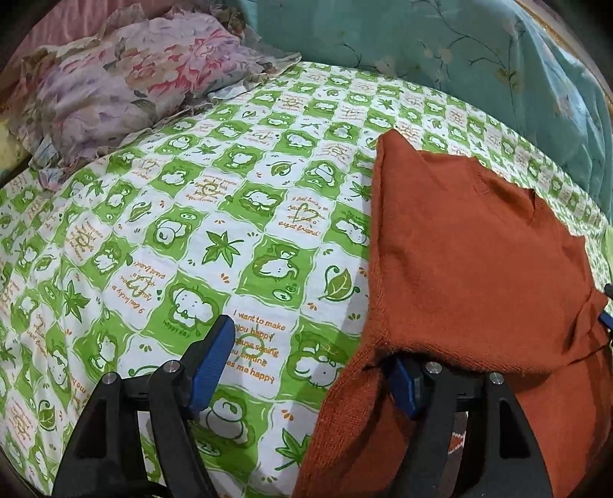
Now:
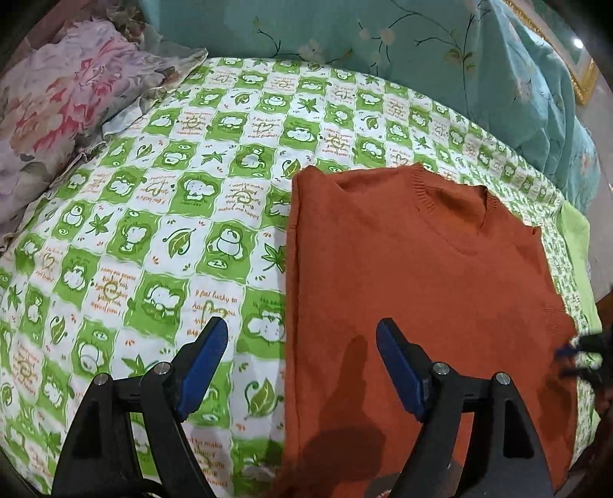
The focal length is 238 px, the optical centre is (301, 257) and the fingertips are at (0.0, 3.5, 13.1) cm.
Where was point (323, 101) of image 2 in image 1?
[397, 103]
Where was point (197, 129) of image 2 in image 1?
[296, 107]
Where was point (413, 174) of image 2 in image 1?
[470, 164]
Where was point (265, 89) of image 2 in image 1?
[350, 89]
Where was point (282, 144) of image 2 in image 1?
[366, 126]
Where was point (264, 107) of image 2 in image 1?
[350, 101]
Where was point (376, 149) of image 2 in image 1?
[440, 143]
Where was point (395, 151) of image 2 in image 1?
[456, 147]
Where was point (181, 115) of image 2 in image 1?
[281, 96]
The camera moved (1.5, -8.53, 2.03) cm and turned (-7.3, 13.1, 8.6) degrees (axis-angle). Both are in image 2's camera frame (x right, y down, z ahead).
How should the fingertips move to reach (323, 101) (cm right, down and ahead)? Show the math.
Same point in image 1: (397, 103)
Lens distortion: too large to triangulate
Estimated depth: about 24.4 cm
Right of the camera: about 2.6 cm
Down from the camera: about -19.1 cm
Offset = (right, down, depth) - fingertips = (2.6, -19.1, 24.4) - (0.0, 3.5, 13.1) = (2.6, -22.6, 11.3) cm
If I closed now, would that point be between the fingertips? no
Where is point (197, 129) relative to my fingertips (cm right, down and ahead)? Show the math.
Same point in image 1: (296, 107)
Lens distortion: too large to triangulate
Estimated depth: about 20.7 cm
Right of the camera: about -11.0 cm
Down from the camera: about -13.6 cm
Offset = (right, down, depth) - fingertips = (-11.0, -13.6, 20.7) - (0.0, 3.5, 13.1) = (-11.0, -17.1, 7.6) cm
If I closed now, would that point be between the fingertips? no
